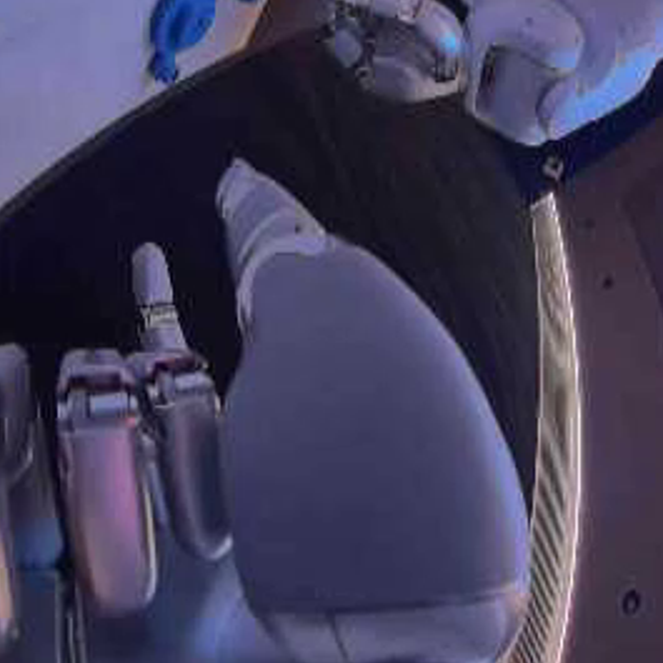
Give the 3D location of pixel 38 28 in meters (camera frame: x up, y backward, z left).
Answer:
(0.117, -0.090, 0.128)

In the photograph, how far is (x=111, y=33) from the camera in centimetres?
14.1

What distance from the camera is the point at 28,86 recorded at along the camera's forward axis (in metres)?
0.107

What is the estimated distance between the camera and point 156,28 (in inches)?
6.65

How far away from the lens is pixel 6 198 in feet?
0.469

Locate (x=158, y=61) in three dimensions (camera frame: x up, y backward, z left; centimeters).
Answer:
(16.6, -19.7, 12.1)

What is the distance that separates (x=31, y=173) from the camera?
0.155 metres

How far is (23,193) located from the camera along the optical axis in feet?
0.521

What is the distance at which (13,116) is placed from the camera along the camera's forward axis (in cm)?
10.9

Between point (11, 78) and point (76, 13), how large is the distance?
4.4 centimetres

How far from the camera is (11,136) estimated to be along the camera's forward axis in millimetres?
116

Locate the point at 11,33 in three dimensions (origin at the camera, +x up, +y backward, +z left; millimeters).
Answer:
(107, -77, 131)

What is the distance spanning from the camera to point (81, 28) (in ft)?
0.381
